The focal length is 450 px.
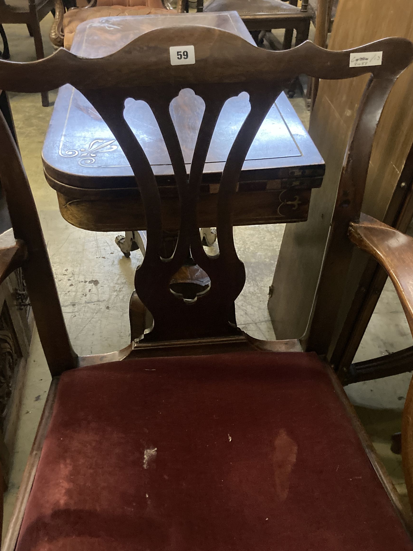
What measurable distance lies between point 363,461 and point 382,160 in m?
0.59

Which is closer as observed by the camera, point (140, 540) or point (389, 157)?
point (140, 540)

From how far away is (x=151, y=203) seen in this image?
71 cm

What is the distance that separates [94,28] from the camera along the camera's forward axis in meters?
1.45

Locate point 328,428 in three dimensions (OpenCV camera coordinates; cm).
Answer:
(20, 25, 73)

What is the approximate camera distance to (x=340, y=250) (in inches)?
30.6

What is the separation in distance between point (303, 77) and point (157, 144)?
9.10ft

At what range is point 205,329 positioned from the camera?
0.90 metres

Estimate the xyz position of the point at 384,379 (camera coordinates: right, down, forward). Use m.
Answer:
(0.58, 0.33, 1.48)

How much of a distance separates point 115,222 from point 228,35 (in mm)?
444

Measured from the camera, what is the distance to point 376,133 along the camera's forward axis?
927mm

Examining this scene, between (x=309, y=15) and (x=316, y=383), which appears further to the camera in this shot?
(x=309, y=15)

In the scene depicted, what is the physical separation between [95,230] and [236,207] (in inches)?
11.6

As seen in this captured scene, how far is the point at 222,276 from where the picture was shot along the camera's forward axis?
0.83 m

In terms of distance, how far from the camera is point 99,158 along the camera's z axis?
0.89 metres

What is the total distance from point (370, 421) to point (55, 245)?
139cm

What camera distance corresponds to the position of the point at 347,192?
718mm

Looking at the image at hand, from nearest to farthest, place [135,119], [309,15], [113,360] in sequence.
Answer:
1. [113,360]
2. [135,119]
3. [309,15]

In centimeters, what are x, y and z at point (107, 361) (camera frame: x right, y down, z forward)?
(-19, 16, 85)

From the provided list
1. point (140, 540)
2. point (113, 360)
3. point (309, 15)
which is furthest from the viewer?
point (309, 15)

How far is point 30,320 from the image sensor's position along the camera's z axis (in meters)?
1.55

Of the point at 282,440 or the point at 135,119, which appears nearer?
the point at 282,440

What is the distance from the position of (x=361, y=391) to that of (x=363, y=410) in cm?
7
